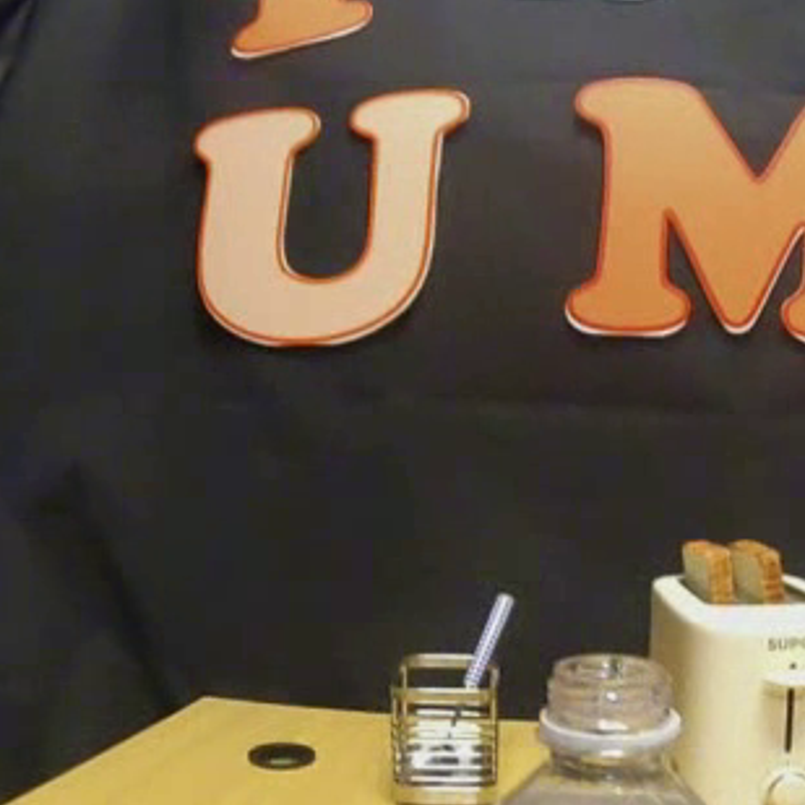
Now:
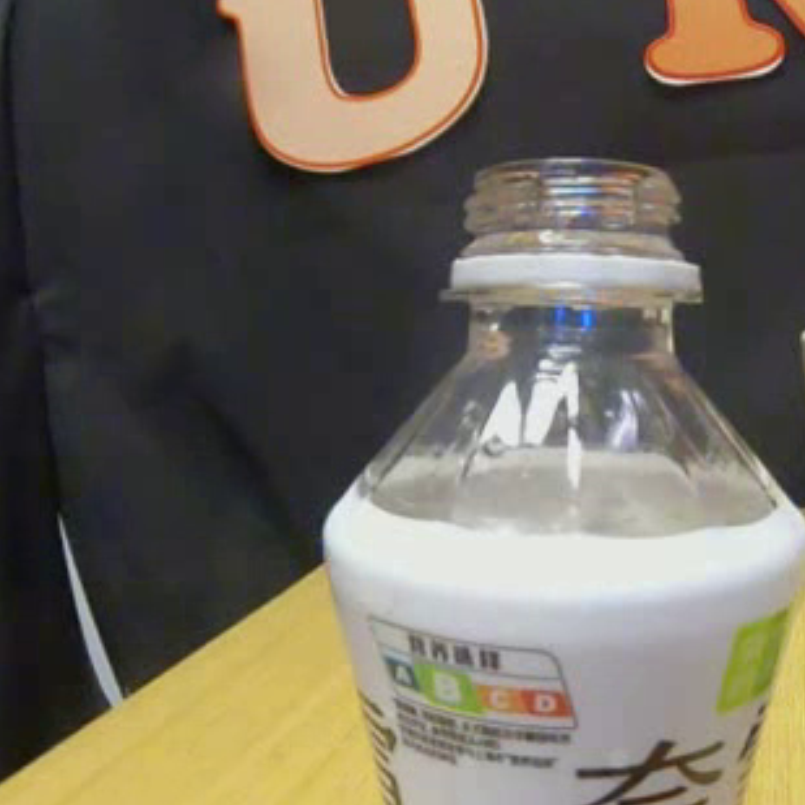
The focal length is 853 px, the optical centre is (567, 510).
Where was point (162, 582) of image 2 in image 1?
[10, 688]
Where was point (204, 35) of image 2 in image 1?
[175, 169]
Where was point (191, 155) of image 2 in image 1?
[132, 287]
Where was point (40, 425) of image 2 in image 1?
out of view
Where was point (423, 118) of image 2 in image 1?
[357, 314]
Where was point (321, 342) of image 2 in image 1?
[214, 499]
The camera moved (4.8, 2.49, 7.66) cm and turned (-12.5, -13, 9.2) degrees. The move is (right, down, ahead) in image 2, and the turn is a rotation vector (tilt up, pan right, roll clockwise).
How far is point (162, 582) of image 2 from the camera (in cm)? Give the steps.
In image 1: (10, 688)
Lens distortion: too large to triangulate
Depth by eye: about 81.2 cm
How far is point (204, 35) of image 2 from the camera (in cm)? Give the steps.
In image 1: (175, 169)
Lens distortion: too large to triangulate
Depth by eye: about 61.4 cm
